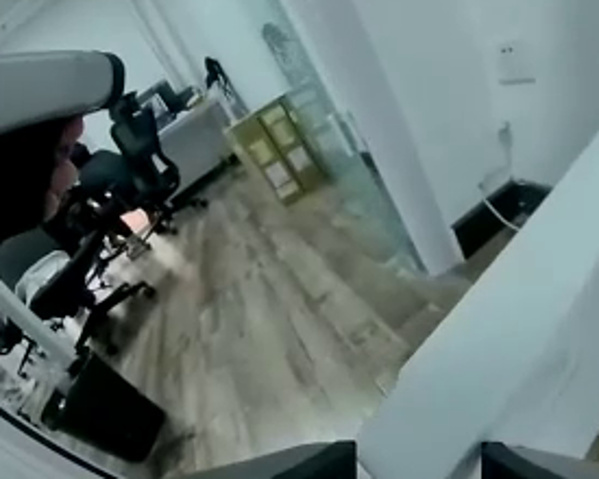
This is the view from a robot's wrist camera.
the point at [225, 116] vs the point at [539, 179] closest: The point at [539, 179].
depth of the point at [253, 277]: 1.274 m.
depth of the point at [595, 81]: 0.361 m.
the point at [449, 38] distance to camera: 0.551 m.
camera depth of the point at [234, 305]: 1.194 m.
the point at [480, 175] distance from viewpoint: 0.675 m.
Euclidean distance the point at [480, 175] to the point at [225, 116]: 3.041 m.
